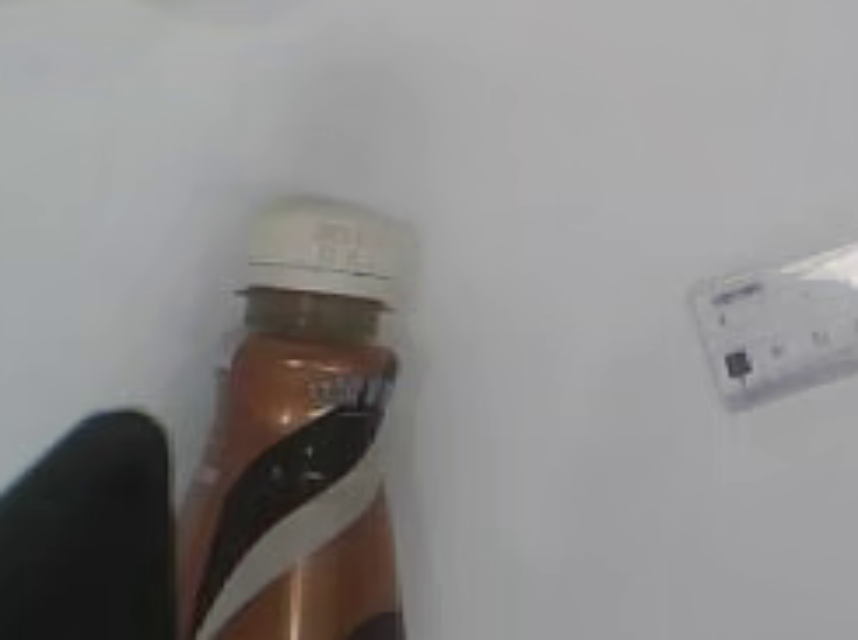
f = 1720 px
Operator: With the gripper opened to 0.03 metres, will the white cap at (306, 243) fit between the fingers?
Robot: yes
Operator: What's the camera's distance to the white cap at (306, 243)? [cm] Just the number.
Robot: 34.9
